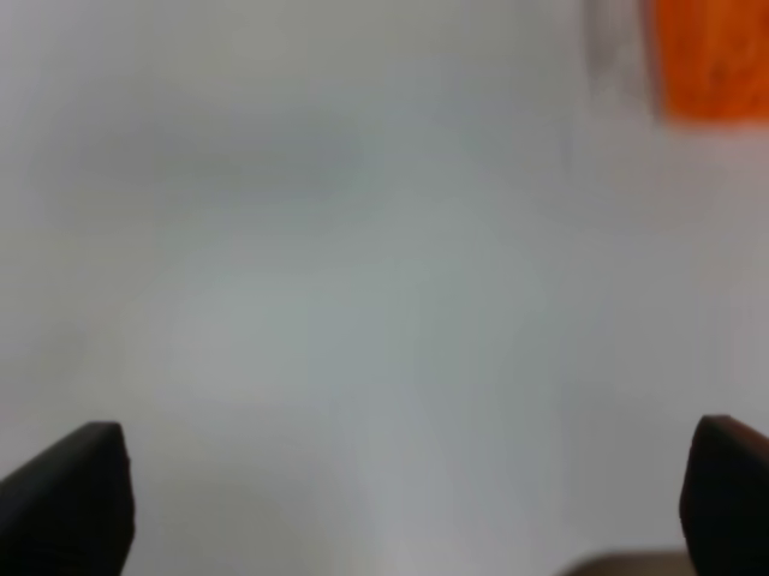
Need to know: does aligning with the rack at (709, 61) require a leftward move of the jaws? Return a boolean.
False

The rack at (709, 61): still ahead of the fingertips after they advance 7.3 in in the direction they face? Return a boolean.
True

